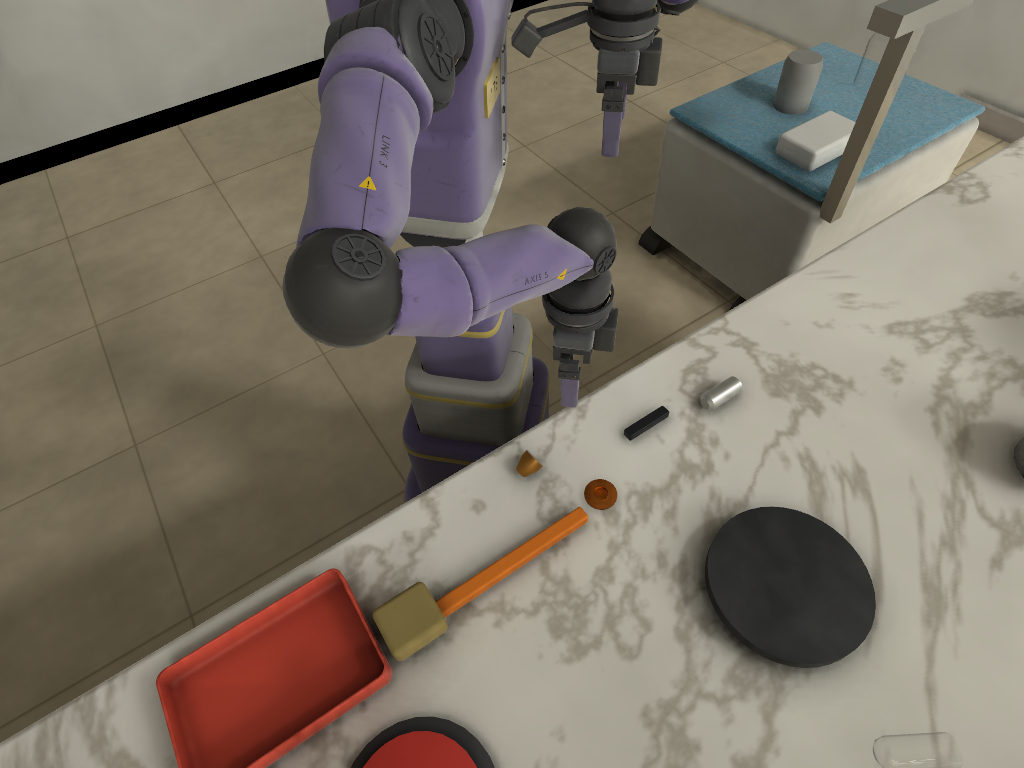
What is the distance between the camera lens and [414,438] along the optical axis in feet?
3.786

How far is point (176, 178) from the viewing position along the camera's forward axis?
267.1 cm

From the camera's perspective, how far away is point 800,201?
1.599m

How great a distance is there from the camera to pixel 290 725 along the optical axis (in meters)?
0.544

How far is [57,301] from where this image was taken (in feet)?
7.279

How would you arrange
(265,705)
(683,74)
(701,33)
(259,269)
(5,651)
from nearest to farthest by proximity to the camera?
(265,705) < (5,651) < (259,269) < (683,74) < (701,33)

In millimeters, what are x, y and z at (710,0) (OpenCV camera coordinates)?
(1102, -2129, 3408)

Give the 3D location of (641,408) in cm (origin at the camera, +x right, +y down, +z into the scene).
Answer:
(15.5, 2.9, 73.7)

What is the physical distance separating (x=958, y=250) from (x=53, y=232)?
298.7 cm

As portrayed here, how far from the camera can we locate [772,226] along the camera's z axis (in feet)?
5.592

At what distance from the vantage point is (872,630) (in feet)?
1.868

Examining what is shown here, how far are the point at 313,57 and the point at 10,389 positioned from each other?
2.274m

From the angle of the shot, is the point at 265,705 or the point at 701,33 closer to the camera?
the point at 265,705

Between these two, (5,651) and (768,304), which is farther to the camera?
(5,651)

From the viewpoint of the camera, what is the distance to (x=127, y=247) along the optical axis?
2391mm

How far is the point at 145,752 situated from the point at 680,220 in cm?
191.9

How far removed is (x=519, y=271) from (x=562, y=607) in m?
0.332

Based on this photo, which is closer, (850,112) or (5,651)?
(5,651)

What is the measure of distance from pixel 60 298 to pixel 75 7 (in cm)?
138.0

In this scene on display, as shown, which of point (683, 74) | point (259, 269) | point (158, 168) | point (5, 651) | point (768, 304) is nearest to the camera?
point (768, 304)

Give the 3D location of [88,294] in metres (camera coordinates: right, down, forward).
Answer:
(-1.540, -0.325, 2.233)

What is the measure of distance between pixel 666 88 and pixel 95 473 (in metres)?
2.799

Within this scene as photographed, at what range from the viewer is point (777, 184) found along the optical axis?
5.382 ft
